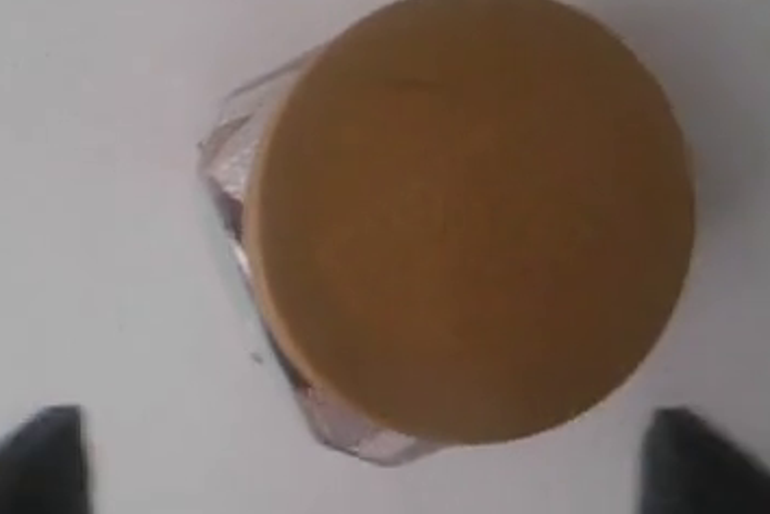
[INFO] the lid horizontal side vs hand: right
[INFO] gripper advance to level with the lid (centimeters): 10.5
